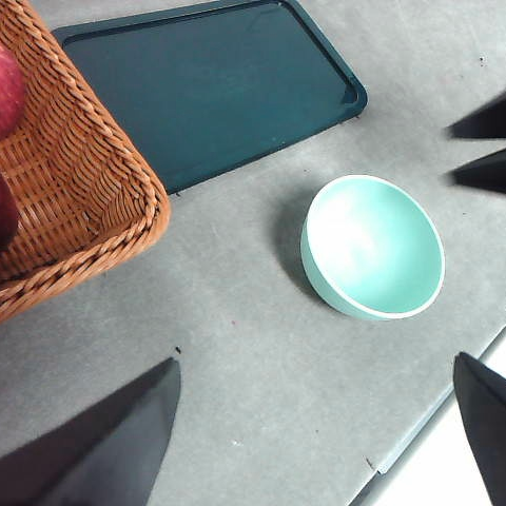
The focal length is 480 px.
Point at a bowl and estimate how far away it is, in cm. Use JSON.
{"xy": [374, 248], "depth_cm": 43.3}
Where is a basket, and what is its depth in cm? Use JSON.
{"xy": [80, 211], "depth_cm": 32.6}
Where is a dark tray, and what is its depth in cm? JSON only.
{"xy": [207, 89], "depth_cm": 42.4}
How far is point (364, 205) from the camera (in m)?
0.417
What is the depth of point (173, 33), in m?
0.434
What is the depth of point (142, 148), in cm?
37.3
